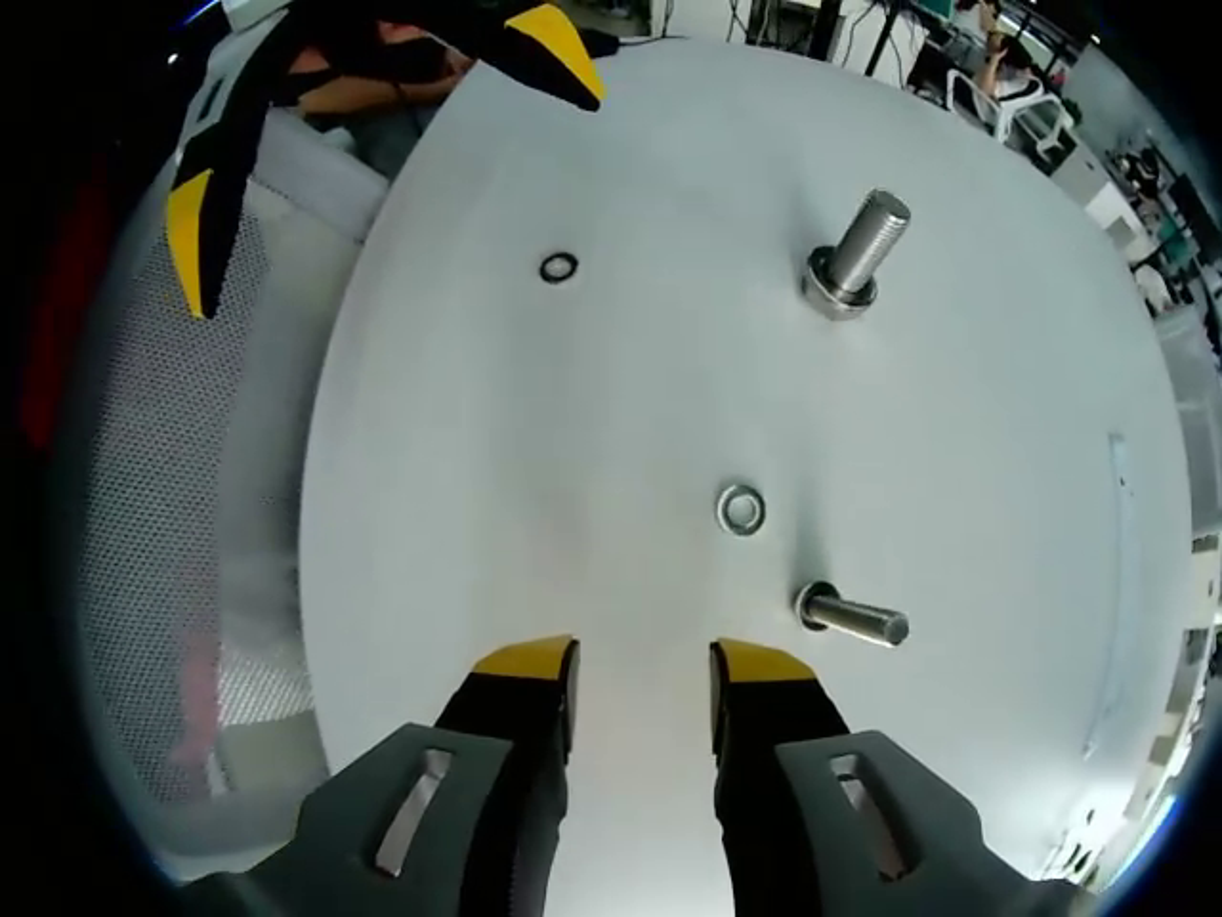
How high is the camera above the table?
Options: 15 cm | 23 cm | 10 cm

15 cm

